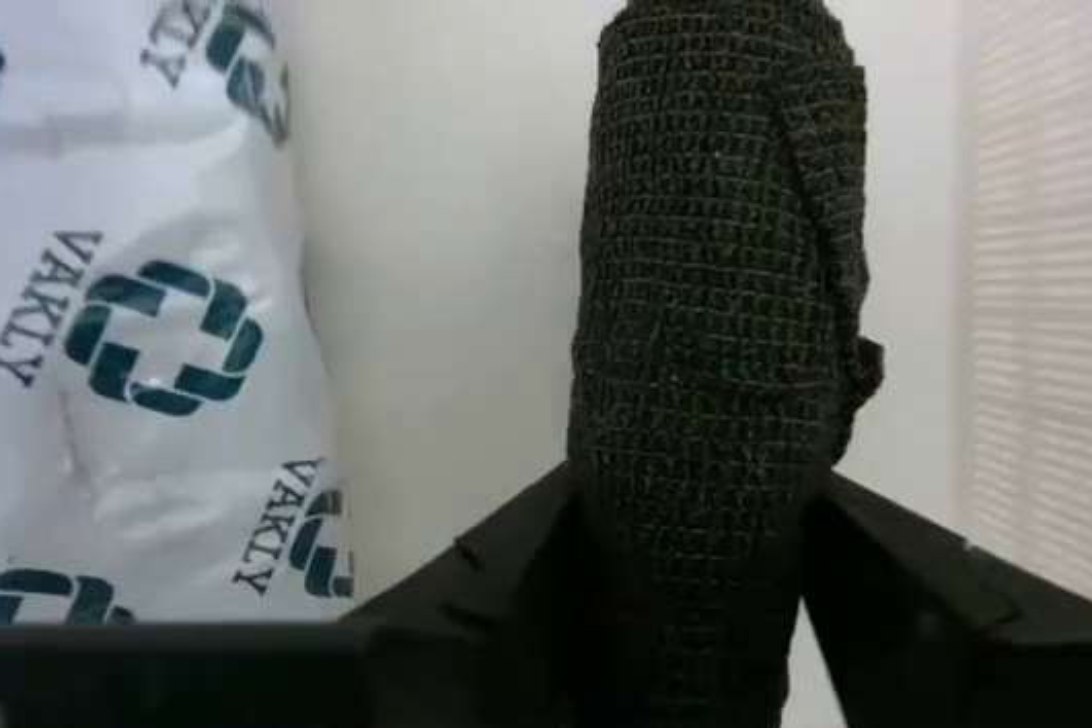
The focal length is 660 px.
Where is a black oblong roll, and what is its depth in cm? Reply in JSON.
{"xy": [724, 362], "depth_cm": 7.7}
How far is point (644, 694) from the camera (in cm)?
8.0
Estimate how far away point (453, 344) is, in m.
0.147
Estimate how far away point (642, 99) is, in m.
0.080
